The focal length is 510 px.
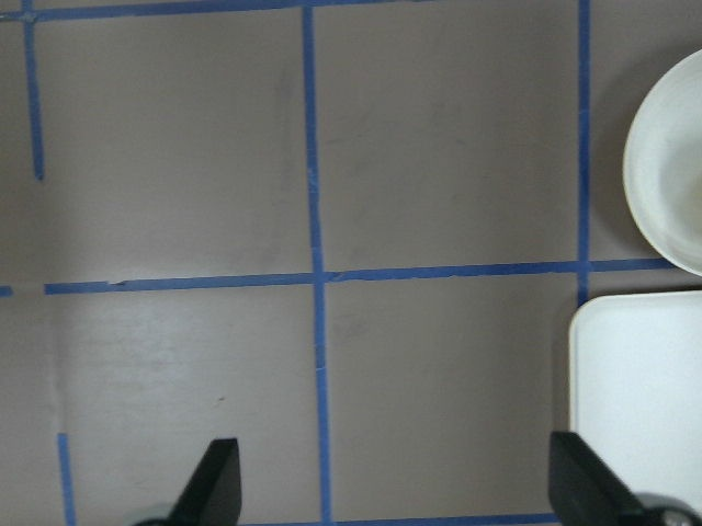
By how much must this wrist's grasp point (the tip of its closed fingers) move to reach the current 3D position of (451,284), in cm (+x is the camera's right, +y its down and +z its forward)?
(7.6, -3.9, 29.7)

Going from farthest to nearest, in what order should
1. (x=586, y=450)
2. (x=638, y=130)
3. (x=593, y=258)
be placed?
(x=593, y=258)
(x=638, y=130)
(x=586, y=450)

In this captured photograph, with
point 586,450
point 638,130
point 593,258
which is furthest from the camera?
point 593,258

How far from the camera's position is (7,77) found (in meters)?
0.441

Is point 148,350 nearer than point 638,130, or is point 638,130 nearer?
point 638,130

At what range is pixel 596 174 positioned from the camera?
446mm

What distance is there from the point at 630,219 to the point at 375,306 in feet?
0.778

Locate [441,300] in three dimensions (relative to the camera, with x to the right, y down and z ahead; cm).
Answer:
(7.9, 3.4, 45.9)

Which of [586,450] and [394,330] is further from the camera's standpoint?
[394,330]

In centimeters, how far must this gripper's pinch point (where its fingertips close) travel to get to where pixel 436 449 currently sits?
34.1

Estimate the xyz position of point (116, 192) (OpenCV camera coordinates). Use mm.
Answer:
(-209, -63, 451)

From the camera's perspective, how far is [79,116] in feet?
1.457

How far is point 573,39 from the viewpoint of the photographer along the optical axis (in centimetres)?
43.3

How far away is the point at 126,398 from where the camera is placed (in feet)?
1.548

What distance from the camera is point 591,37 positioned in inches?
17.05

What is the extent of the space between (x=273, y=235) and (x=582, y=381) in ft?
1.011

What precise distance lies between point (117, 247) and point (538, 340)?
0.387 metres

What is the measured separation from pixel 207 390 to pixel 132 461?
0.102 metres

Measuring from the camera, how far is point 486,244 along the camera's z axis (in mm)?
453

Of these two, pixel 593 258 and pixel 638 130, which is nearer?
pixel 638 130

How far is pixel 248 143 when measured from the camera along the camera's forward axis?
0.445 m

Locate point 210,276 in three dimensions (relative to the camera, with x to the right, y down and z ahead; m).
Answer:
(-0.129, 0.012, 0.458)

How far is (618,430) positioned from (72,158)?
0.548 metres

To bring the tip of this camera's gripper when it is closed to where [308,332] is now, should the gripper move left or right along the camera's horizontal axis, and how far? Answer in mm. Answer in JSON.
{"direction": "left", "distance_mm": 52}

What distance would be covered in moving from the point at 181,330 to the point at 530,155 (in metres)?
0.347

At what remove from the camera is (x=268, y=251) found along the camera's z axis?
0.455m

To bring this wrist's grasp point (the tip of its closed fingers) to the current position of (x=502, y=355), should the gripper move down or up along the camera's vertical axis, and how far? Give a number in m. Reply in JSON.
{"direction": "down", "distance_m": 0.027}
